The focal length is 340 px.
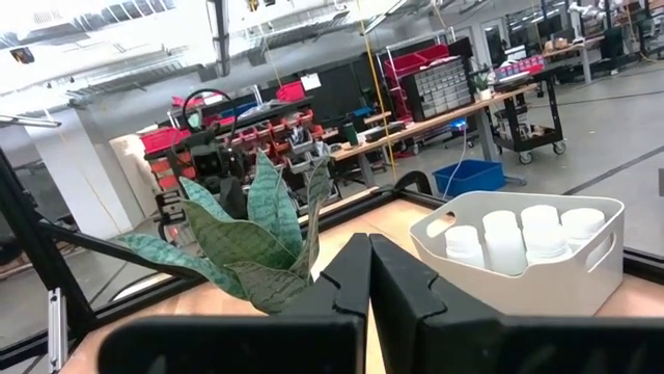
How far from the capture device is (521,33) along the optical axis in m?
4.639

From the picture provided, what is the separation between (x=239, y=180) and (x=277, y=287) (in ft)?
1.139

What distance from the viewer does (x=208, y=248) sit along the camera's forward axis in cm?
24.3

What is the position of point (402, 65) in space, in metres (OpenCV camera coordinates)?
(0.920, -1.640, 4.509)

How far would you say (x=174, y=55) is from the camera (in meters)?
4.284

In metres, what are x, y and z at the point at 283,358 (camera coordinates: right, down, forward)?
(-0.005, 0.018, 0.036)

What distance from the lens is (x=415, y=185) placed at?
81.5 cm

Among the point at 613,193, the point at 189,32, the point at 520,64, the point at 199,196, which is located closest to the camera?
the point at 199,196

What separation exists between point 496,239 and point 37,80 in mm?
4986

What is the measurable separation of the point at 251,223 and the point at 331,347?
0.225 metres

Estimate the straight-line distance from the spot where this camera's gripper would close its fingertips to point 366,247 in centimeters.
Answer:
1.9

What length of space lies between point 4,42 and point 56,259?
13.044 feet

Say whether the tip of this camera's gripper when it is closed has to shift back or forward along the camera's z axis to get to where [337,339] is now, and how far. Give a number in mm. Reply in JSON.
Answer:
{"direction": "back", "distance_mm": 75}

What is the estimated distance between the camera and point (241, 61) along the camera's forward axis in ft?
15.633

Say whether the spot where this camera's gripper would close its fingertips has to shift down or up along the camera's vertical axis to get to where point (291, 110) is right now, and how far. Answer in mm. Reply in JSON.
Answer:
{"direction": "up", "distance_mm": 536}

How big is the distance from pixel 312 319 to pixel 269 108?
2.309 meters

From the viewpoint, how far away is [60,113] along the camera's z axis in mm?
4275

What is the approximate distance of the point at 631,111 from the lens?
11.471 ft

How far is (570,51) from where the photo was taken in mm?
4749

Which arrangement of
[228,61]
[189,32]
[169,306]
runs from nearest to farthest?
1. [169,306]
2. [189,32]
3. [228,61]

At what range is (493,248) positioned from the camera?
0.358m

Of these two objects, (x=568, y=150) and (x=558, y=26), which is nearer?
(x=568, y=150)

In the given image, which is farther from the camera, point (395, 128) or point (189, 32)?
point (189, 32)

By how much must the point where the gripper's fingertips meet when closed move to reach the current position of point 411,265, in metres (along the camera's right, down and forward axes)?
(0.008, 0.000, -0.031)

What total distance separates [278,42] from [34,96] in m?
3.104

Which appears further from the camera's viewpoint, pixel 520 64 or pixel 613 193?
pixel 520 64

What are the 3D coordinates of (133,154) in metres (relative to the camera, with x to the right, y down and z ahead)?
(-2.790, -0.464, 4.628)
